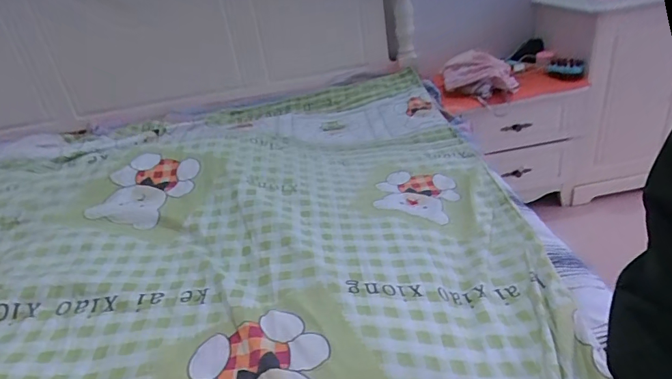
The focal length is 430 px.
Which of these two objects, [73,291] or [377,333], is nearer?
[377,333]

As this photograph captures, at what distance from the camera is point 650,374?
0.38m

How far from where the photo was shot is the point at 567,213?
163.7 centimetres

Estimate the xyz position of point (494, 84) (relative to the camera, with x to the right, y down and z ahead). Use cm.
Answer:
(54.4, -36.1, 148.7)

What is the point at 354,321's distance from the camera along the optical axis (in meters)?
0.56

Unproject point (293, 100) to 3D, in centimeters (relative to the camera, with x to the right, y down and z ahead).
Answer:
(-16.9, -35.3, 171.1)

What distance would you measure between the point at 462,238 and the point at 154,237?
58.0 cm

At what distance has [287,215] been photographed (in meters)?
0.81

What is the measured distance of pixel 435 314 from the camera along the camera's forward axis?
0.61m

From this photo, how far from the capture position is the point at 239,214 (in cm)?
82.0

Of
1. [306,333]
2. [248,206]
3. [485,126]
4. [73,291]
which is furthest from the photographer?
[485,126]

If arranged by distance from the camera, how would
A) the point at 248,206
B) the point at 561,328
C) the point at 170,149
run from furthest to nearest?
the point at 170,149 > the point at 248,206 > the point at 561,328

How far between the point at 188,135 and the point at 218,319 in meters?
0.93

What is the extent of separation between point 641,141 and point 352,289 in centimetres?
156.6

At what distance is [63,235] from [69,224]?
3.9 centimetres

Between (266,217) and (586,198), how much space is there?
1.43 m

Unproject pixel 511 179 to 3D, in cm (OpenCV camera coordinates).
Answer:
(64.9, -3.7, 159.3)

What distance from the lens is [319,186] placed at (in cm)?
95.3

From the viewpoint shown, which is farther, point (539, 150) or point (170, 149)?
point (539, 150)

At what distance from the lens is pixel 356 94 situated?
1.62 metres

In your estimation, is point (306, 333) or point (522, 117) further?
point (522, 117)

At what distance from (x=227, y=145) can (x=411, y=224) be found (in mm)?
495

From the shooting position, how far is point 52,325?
0.63 m
